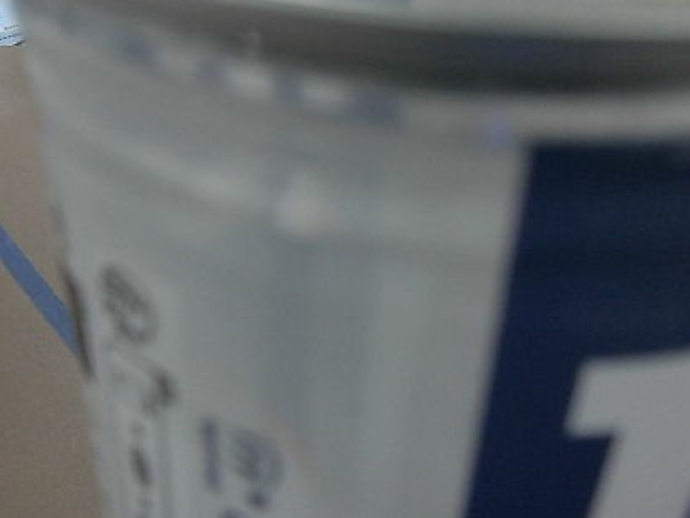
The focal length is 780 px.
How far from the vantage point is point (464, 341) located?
0.441 ft

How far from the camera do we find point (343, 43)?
0.137 metres

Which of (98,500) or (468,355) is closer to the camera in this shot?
(468,355)

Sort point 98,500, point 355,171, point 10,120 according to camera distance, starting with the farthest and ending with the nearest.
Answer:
point 10,120
point 98,500
point 355,171

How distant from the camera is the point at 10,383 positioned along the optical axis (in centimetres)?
29.6

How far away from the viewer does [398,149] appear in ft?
0.428

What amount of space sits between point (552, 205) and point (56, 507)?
19.9cm

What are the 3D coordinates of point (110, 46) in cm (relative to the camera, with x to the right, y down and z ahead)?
(-4.5, -4.1, 14.7)

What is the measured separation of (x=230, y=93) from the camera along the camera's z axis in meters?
0.135

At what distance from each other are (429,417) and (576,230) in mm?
41

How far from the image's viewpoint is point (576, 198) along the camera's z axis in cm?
13.9

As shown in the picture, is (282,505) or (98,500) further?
(98,500)

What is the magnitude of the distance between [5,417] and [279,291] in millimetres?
198

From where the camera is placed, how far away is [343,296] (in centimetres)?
12.9

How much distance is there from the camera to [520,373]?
0.141 metres

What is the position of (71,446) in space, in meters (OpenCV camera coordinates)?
(-0.096, 0.066, 0.276)

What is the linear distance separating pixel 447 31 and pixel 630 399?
3.11 inches

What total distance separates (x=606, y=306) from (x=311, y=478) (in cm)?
6.1

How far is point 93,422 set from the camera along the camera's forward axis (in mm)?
282

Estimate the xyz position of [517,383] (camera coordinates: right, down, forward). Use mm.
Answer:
(30, 22, 142)

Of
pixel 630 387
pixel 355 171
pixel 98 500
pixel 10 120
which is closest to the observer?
pixel 355 171

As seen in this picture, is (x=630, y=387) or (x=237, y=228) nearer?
(x=237, y=228)

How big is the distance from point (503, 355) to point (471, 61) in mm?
52
